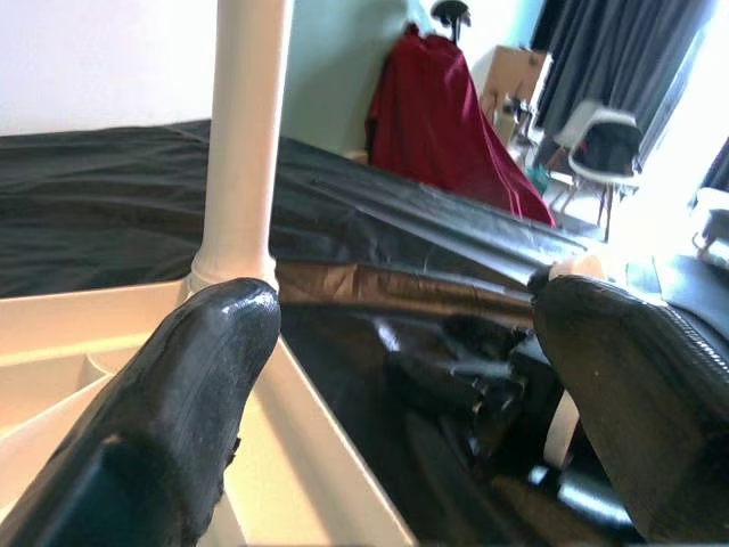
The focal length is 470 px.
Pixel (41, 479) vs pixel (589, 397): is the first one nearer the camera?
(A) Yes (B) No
A

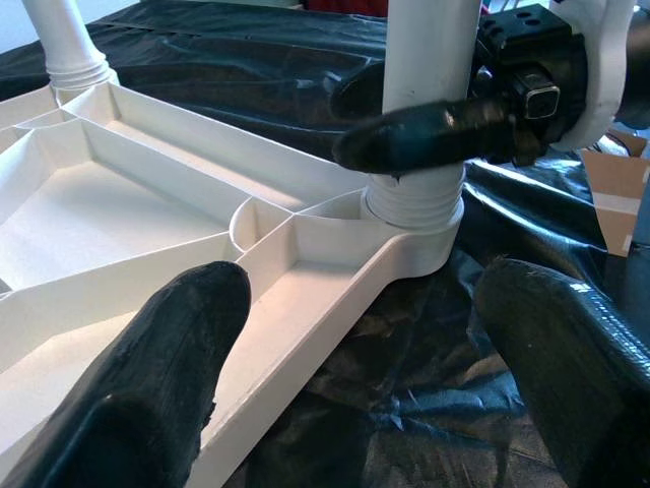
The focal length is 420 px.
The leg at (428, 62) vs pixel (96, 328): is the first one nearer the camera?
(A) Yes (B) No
A

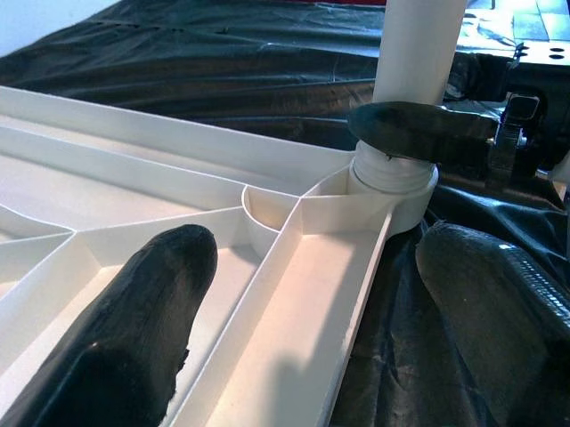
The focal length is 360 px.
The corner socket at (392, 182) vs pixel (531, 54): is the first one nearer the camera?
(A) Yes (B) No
B

